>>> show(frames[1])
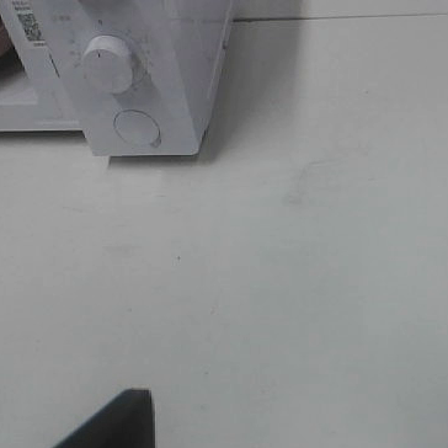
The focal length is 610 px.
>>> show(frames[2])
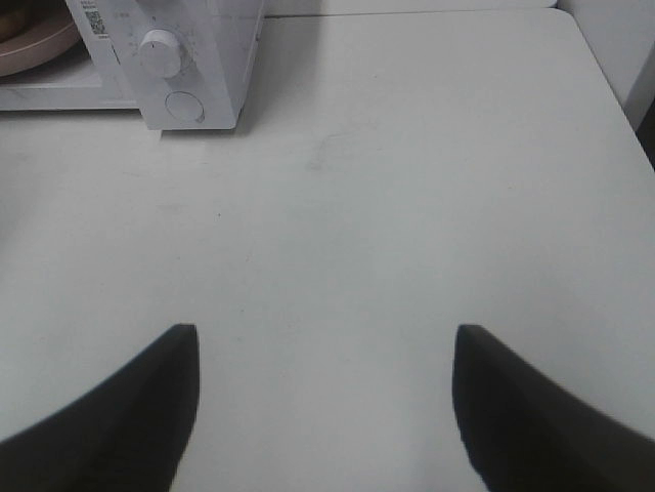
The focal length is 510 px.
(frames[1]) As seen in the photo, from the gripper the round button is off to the left.
